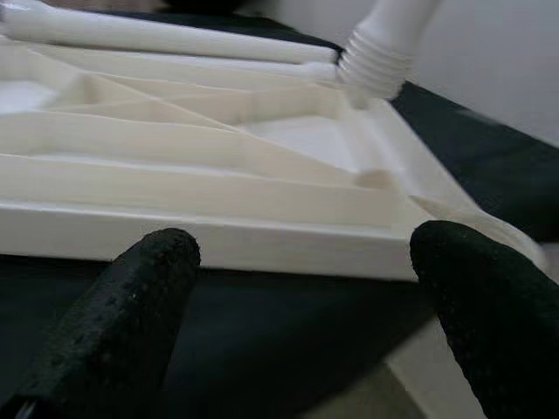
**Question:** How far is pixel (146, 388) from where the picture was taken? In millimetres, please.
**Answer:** 67 mm.

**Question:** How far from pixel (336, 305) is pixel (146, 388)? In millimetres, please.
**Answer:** 147 mm.

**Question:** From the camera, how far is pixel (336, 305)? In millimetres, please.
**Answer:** 202 mm.

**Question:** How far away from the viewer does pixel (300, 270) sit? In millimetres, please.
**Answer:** 205 mm.

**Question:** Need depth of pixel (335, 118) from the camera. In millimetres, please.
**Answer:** 392 mm.

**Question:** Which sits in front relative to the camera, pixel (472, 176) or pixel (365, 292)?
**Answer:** Pixel (365, 292).

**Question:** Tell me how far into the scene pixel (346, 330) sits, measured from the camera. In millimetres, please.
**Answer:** 203 mm.

